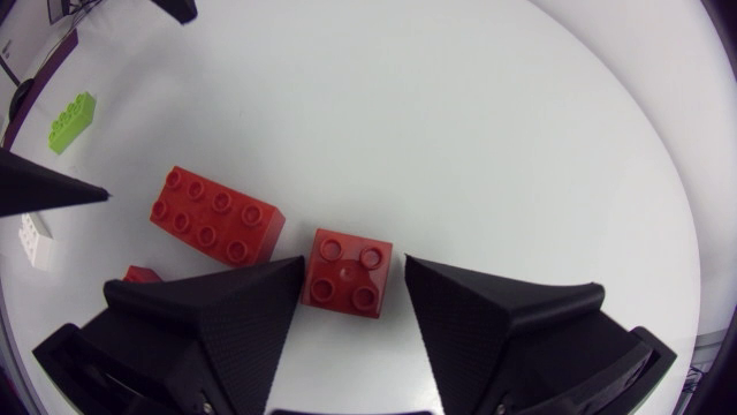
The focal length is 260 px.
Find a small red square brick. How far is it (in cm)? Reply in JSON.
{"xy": [348, 271], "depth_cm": 10.2}
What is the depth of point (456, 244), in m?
0.12
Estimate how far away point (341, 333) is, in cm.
10.7
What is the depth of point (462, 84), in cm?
16.2
